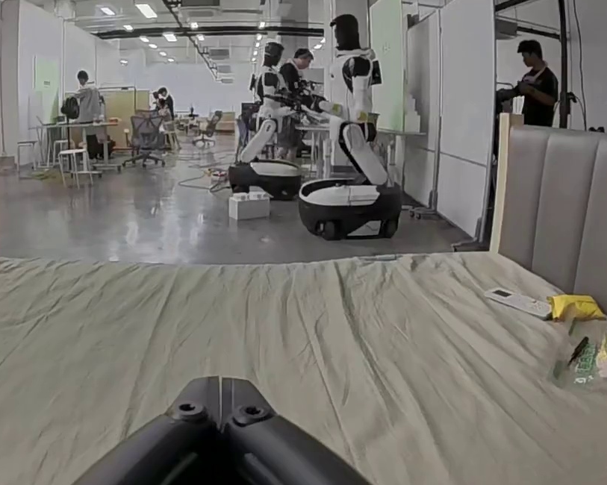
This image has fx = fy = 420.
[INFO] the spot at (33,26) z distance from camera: 5.53 m
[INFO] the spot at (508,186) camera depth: 1.07 m
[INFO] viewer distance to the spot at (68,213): 3.50 m
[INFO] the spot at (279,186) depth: 3.96 m
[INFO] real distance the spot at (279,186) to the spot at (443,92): 1.71 m
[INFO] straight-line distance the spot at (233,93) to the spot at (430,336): 6.81 m
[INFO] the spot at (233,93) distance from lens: 6.81 m
